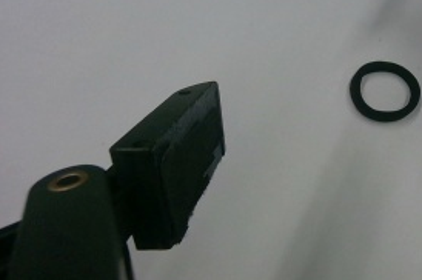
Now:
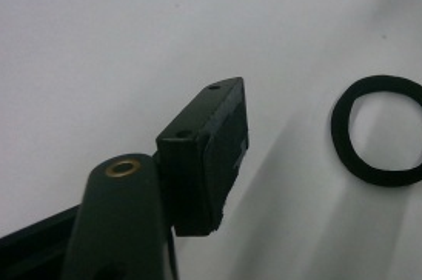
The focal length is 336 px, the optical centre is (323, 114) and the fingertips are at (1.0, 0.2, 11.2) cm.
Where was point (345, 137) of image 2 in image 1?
[360, 99]
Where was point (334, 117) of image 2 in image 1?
[352, 86]
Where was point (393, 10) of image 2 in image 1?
[384, 22]
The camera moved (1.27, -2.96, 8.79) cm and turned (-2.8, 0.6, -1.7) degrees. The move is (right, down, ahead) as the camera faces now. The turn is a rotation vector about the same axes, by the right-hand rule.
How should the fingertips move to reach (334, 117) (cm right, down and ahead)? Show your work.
In image 1: (352, 86)
Lens distortion: small
Without the rotation = (352, 86) rotated by (2.8, -0.6, 1.7) degrees = (350, 70)
Disparity in y = 70 - 117 = -47 px
Pixels from centre = 70 - 114 = -44 px
Depth = (focal length · move down - pixels from centre · move ahead) / disparity = (336 · (-2.96) - (-44) · 8.79) / (-47) = (-994.56 - (-386.76)) / (-47) = -607.8 / (-47) = 12.9 cm
Right of the camera = (x - centre x) · depth / focal length = (334 - 323) · 12.9 / 336 = 0.4 cm
Down from the camera = (y - centre y) · depth / focal length = (117 - 114) · 12.9 / 336 = 0.1 cm
Offset = (right, down, depth) - fingertips = (0.4, 0.1, 12.9) - (1.0, 0.2, 11.2) = (-0.6, -0.1, 1.7) cm
Between the fingers? no
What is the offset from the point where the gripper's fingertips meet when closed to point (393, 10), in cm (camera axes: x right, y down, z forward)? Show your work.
In image 1: (384, 22)
Lens distortion: small
Without the rotation = (384, 22) rotated by (2.8, -0.6, 1.7) degrees = (384, 6)
Disparity in x = 384 - 393 = -9 px, too small to triangulate
Estimated depth ≈ 16.4 cm
Right of the camera = (x - centre x) · depth / focal length = (393 - 323) · 16.4 / 336 = 3.4 cm
Down from the camera = (y - centre y) · depth / focal length = (10 - 114) · 16.4 / 336 = -5.1 cm
Offset = (right, down, depth) - fingertips = (3.4, -5.1, 16.4) - (1.0, 0.2, 11.2) = (2.4, -5.3, 5.2) cm
Between the fingers? no
